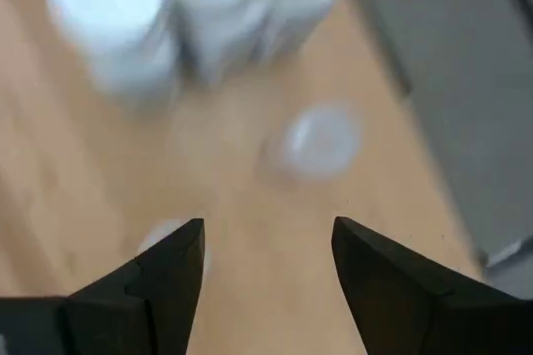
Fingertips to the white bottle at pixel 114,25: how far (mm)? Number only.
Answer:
91
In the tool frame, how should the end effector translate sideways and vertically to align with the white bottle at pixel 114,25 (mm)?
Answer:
left: 55, up: 66
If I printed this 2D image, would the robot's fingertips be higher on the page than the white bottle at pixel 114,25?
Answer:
no
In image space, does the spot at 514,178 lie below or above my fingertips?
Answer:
above
